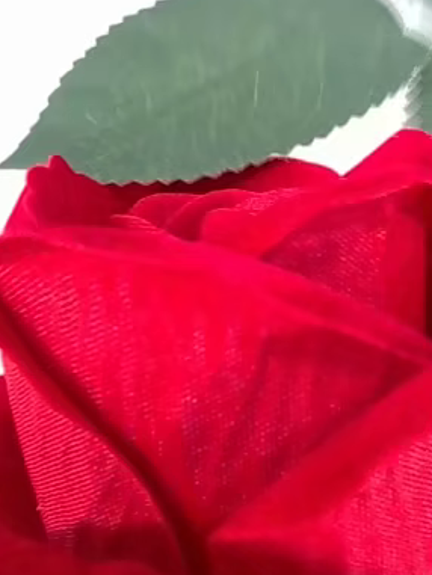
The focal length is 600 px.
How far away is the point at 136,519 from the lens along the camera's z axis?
0.08 meters

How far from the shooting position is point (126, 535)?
0.09 meters

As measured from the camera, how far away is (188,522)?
84mm

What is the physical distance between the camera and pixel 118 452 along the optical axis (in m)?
0.08
